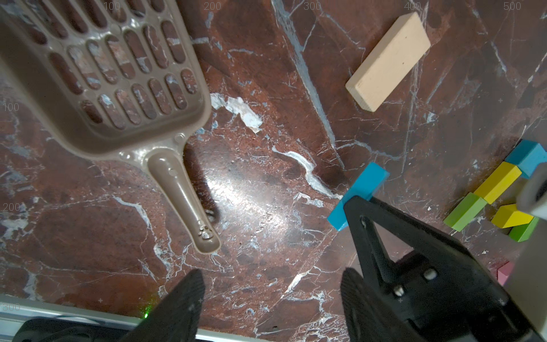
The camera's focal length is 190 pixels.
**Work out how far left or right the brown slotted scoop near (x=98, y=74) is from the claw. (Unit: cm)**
Left by 10 centimeters.

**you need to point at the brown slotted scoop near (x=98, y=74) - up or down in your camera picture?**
Up.

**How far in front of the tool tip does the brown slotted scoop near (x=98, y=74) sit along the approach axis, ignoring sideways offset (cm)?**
6 centimeters.

